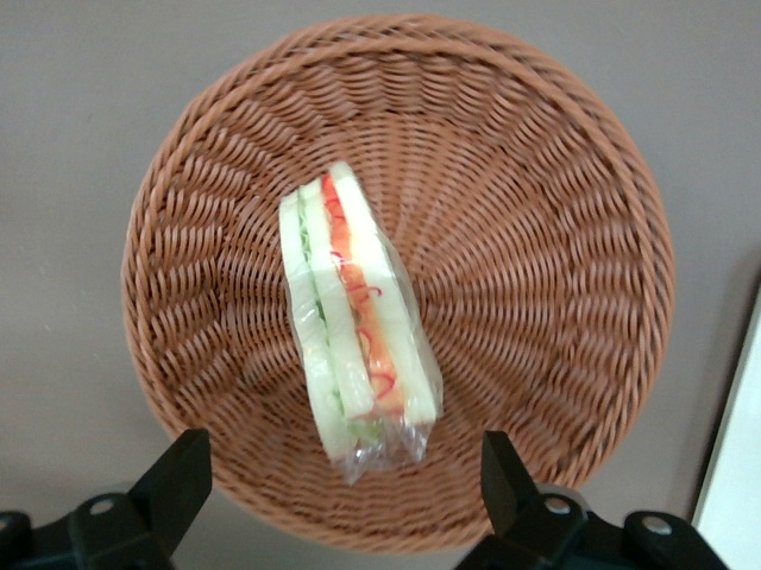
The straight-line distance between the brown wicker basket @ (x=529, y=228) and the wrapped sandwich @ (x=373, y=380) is 15 cm.
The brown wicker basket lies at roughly 27 cm from the camera.
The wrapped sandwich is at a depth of 18 cm.
